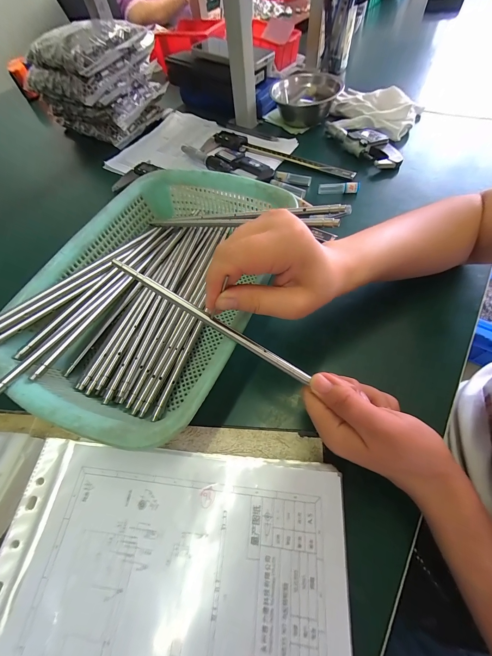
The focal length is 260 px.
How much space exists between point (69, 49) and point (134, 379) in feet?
1.814

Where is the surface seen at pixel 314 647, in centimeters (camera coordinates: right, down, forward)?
(3.9, 18.3, 15.0)

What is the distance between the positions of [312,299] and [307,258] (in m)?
0.029

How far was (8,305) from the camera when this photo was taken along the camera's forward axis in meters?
0.244

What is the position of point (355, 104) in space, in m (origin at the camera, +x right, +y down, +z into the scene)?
(0.192, -0.392, 0.461)

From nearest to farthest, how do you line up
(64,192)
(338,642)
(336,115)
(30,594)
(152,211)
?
(338,642) → (30,594) → (152,211) → (336,115) → (64,192)

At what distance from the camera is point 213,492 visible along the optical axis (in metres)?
0.195

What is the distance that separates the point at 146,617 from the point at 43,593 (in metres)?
0.073

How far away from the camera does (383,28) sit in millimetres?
879

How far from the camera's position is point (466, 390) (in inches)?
11.62

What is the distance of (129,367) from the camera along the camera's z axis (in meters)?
0.257

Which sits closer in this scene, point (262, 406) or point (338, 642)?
point (338, 642)

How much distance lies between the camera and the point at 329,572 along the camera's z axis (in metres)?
0.165

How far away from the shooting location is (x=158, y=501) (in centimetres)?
19.6

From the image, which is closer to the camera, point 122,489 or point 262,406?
point 122,489

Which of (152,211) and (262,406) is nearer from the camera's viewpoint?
(262,406)

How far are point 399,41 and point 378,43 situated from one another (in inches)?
4.70

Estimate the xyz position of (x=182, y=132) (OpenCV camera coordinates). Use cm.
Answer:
(-12.5, -38.2, 51.5)

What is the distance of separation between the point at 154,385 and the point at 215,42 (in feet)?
2.198

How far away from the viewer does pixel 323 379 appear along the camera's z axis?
0.639 ft

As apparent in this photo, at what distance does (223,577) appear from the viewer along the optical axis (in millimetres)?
172

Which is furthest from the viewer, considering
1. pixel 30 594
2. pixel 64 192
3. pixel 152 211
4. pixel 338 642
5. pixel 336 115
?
pixel 64 192

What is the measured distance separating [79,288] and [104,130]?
41.9 cm
